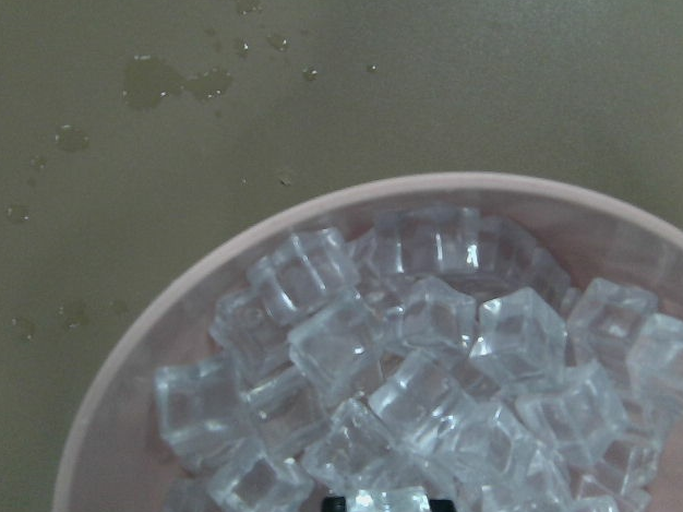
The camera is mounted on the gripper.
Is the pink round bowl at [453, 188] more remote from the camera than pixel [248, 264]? No.
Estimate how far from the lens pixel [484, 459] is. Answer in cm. ~16.2cm.
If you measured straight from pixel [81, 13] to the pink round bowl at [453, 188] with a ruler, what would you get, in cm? ~17.0cm.
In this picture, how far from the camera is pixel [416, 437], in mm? ~160mm.
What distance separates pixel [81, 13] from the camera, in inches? ~7.7in.
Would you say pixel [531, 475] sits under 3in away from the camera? No.
